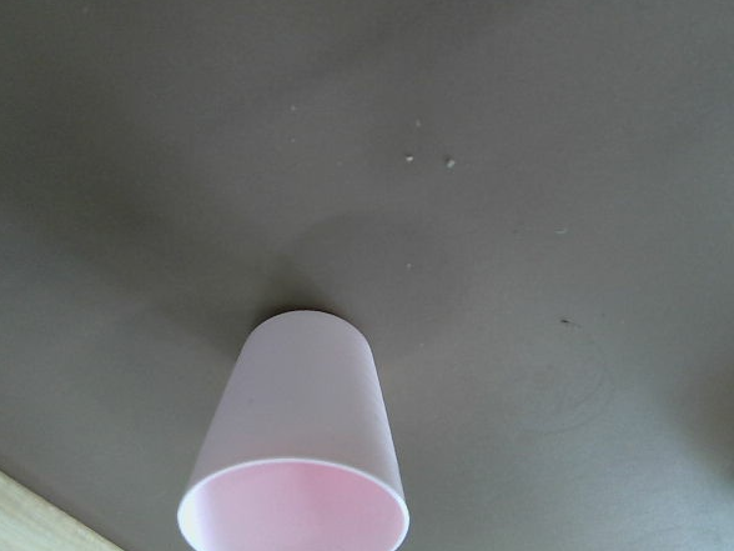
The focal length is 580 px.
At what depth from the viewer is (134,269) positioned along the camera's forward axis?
9.16 inches

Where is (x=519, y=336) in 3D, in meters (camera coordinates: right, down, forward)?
(0.069, 0.028, 0.259)

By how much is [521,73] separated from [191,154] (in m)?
0.115

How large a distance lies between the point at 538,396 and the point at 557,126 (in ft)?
0.459

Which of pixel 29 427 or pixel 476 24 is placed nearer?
pixel 476 24

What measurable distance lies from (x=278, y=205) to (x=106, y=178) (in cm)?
6.2

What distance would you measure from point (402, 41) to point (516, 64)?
0.124ft

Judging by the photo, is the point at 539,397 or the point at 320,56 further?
the point at 539,397

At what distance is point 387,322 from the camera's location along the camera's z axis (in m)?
0.252

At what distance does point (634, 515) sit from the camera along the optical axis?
0.349 metres

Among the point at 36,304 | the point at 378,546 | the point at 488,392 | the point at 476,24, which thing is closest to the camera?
the point at 476,24

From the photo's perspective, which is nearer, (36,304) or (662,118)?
(662,118)

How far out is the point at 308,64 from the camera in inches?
7.34

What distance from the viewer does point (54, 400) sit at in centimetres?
27.7

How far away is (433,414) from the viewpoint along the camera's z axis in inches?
11.38

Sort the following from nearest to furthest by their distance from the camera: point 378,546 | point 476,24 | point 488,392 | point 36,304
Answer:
point 476,24 < point 378,546 < point 36,304 < point 488,392

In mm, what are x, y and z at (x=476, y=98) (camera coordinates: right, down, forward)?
(37, -59, 194)

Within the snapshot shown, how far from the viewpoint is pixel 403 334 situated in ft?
0.841

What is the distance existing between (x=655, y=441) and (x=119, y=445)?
28.3 centimetres

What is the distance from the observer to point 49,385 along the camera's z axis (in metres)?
0.271

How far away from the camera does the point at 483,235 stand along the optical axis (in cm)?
22.6

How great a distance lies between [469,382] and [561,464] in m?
0.088

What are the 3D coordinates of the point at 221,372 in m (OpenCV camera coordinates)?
(-0.067, 0.045, 0.268)
